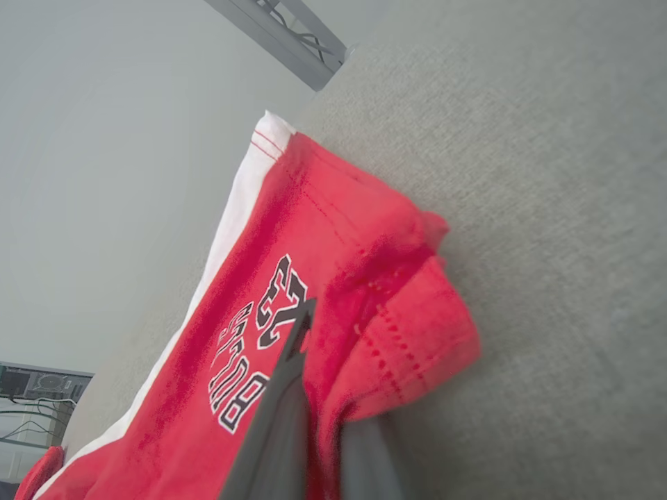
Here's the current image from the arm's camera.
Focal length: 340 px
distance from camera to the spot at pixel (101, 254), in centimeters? Estimated at 63.3 centimeters.
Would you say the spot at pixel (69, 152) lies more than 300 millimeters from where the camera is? Yes
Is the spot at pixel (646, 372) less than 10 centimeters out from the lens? Yes
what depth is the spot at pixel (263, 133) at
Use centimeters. Depth: 17.7 centimeters.
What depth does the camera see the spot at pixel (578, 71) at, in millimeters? Close to 87 millimeters.
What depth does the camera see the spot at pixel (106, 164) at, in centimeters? The depth is 51.7 centimeters.
